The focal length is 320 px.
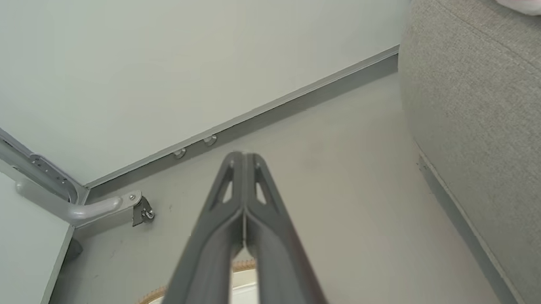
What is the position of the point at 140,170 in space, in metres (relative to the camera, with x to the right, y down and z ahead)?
(-0.389, 0.057, 0.926)

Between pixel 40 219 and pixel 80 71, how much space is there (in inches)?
13.97

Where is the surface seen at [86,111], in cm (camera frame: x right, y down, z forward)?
(-42.4, -9.4, 69.3)

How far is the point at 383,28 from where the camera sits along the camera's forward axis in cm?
65.3

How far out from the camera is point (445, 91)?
0.314 metres

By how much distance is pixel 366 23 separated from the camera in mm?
641

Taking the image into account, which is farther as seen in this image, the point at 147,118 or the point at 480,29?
the point at 147,118

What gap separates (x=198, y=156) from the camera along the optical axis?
2.807 feet

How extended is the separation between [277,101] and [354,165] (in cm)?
23.0

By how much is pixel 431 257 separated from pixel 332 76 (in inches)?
15.79

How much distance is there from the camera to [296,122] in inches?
30.65

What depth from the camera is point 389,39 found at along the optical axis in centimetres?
67.3

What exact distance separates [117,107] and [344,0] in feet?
1.744

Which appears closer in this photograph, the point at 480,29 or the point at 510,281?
the point at 480,29

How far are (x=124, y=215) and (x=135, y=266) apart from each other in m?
0.168

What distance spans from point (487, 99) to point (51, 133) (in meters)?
0.836

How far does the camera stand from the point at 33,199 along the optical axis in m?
0.672

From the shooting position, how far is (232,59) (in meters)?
0.656

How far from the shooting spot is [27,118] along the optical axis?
0.681 m

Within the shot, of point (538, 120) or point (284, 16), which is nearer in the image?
point (538, 120)

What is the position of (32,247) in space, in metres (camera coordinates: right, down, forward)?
(-0.515, 0.212, 0.643)

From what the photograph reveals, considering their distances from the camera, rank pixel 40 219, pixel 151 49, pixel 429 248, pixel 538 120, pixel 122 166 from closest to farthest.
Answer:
pixel 538 120 → pixel 429 248 → pixel 151 49 → pixel 40 219 → pixel 122 166

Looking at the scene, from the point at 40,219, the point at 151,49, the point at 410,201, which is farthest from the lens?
the point at 40,219
